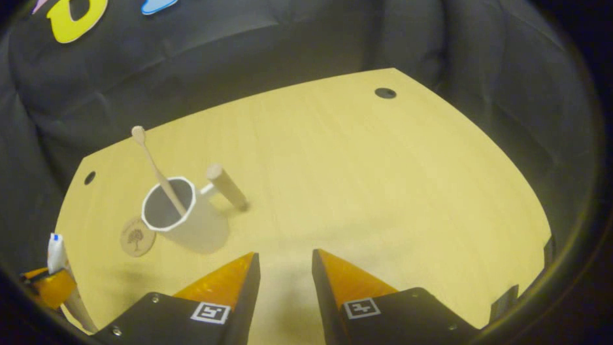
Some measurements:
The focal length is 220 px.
From the camera, how far is the coaster at (136, 237)? -> The coaster at (136, 237) appears at a camera distance of 237 millimetres.
Which is closer: the cup at (182, 220), the spot at pixel (267, 251)? -> Of the cup at (182, 220) and the spot at pixel (267, 251), the camera is closer to the cup at (182, 220).
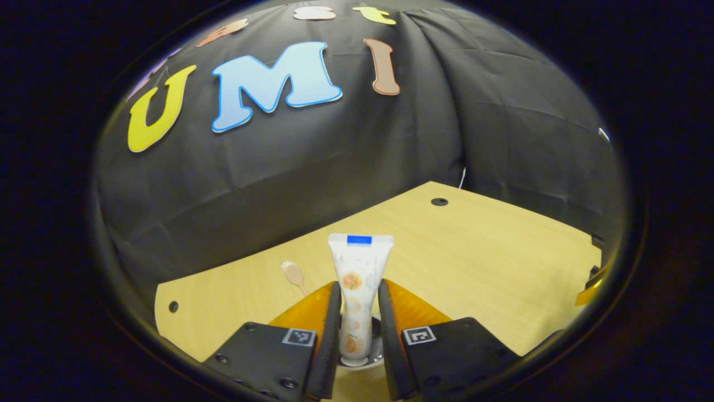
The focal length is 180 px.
From the camera, how far is the spot at pixel (277, 130)? -> The spot at pixel (277, 130) appears at a camera distance of 437 millimetres.
Which is closer: the spot at pixel (357, 312), the spot at pixel (341, 126)? -> Of the spot at pixel (357, 312) and the spot at pixel (341, 126), the camera is closer to the spot at pixel (357, 312).
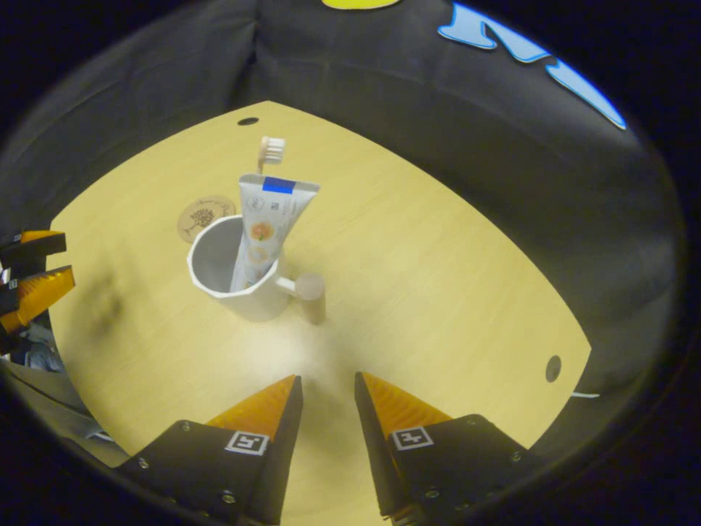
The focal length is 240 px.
From the camera, how far is the tube at (263, 223)? -> The tube at (263, 223) appears at a camera distance of 130 millimetres.
Which is closer: the spot at pixel (166, 308), the cup at (259, 305)? -> Of the spot at pixel (166, 308) and the cup at (259, 305), the camera is closer to the cup at (259, 305).
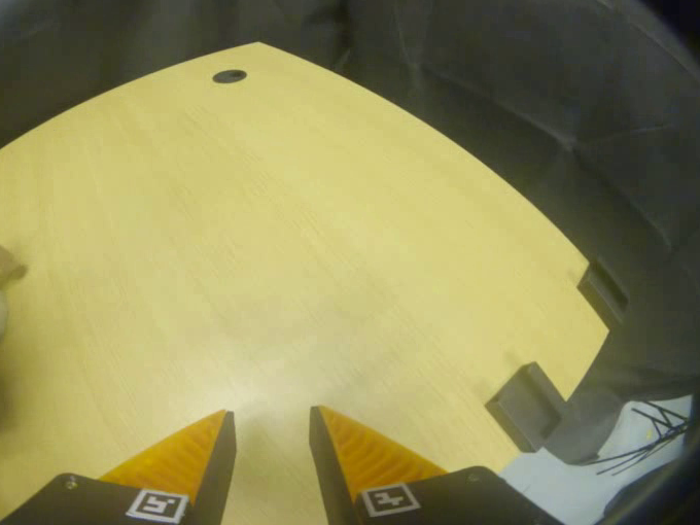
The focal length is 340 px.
From the camera, how far is the spot at pixel (222, 123)? -> The spot at pixel (222, 123) appears at a camera distance of 348 millimetres.
Which is closer: the spot at pixel (140, 382), the spot at pixel (345, 285)? -> Of the spot at pixel (140, 382) and the spot at pixel (345, 285), the camera is closer to the spot at pixel (140, 382).
